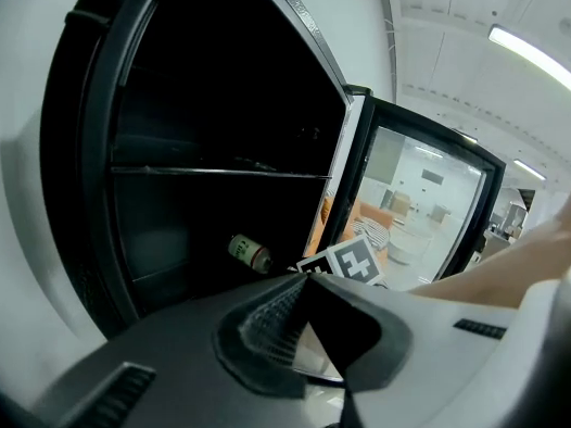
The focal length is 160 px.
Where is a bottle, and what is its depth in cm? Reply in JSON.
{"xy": [249, 251], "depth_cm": 36.3}
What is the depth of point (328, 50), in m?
0.173
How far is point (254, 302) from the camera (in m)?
0.064
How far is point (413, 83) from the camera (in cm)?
238.5
